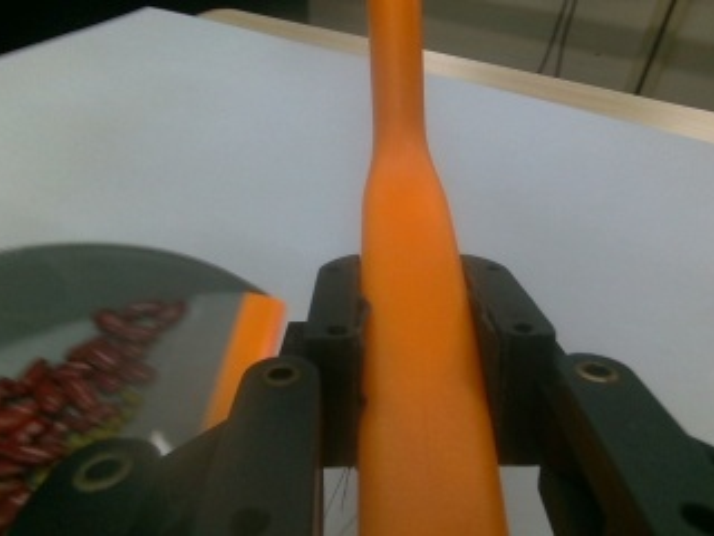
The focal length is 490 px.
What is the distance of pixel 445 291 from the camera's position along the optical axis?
0.10 metres

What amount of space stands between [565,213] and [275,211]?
15.2cm

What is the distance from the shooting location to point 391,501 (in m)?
0.07

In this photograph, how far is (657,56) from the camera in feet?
3.88

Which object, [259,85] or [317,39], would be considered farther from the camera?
[317,39]

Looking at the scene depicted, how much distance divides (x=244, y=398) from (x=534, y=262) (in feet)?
0.61

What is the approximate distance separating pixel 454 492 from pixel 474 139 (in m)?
0.27

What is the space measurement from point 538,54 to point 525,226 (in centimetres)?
124.6

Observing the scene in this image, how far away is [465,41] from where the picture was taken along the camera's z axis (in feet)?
4.45

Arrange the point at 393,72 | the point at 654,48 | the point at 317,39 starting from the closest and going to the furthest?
the point at 393,72
the point at 317,39
the point at 654,48

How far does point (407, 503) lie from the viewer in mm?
69

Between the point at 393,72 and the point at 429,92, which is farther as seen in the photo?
the point at 429,92

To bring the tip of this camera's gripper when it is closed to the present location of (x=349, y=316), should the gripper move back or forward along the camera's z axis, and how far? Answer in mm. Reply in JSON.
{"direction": "back", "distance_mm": 26}

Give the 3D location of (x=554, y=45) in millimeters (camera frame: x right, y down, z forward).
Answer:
(515, -578, 1246)

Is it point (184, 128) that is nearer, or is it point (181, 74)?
point (184, 128)

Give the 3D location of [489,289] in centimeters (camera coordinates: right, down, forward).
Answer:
(2.6, 0.4, 9.3)

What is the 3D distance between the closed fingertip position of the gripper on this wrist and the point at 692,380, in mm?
136

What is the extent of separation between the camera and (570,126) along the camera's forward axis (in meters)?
0.32

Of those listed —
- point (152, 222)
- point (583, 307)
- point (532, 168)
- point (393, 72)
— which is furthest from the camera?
point (532, 168)

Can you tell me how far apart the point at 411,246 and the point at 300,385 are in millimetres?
55

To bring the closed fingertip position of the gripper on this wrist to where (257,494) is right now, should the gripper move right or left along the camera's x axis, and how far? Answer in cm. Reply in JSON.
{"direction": "left", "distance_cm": 2.1}

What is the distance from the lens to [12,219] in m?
0.25

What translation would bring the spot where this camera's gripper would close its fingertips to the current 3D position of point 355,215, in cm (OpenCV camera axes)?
(-1.1, -3.3, 14.0)

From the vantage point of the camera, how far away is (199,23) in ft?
1.57

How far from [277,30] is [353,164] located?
30.4cm

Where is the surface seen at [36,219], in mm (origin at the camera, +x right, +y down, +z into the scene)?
(-166, -25, 253)

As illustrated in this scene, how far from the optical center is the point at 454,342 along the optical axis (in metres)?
0.09
